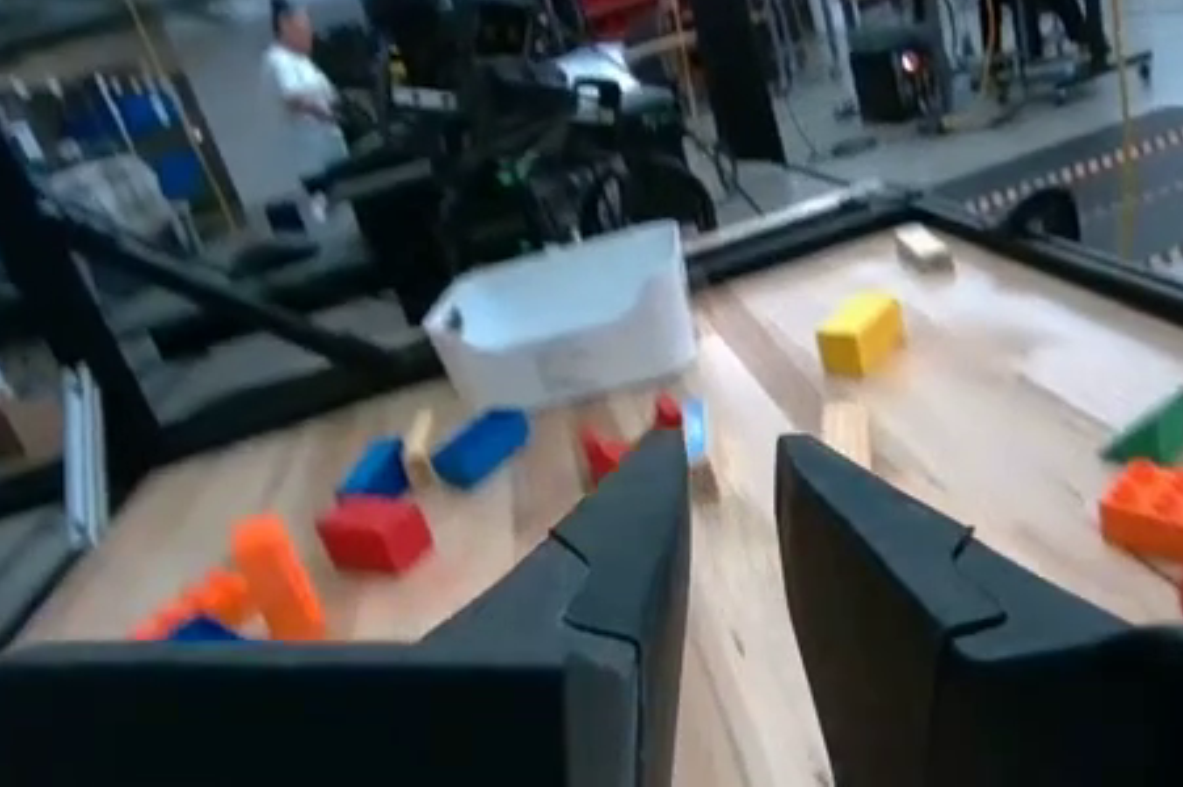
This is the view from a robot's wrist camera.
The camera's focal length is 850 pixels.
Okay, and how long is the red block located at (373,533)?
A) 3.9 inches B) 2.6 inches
B
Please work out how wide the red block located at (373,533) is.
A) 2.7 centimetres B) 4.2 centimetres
B
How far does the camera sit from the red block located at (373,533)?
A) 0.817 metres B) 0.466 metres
B
